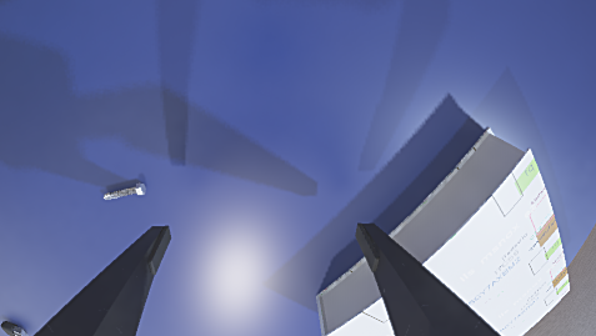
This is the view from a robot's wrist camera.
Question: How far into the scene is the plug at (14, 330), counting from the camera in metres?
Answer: 0.15

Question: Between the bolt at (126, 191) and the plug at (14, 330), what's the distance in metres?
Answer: 0.26

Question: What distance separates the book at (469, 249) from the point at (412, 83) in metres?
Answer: 0.07

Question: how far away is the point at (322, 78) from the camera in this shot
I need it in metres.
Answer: 0.10

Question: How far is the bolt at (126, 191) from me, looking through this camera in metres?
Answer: 0.10

